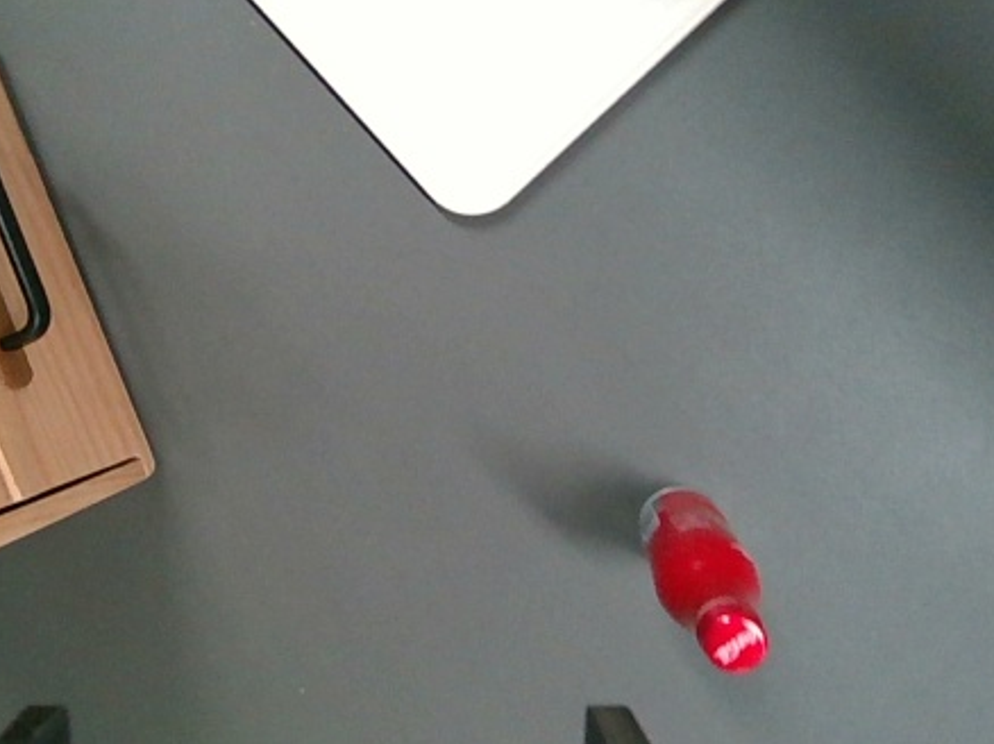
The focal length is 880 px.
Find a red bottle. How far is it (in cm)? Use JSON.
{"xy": [709, 581], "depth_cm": 41.9}
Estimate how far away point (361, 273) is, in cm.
57.5
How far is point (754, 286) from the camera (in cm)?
52.9
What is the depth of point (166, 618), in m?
0.64
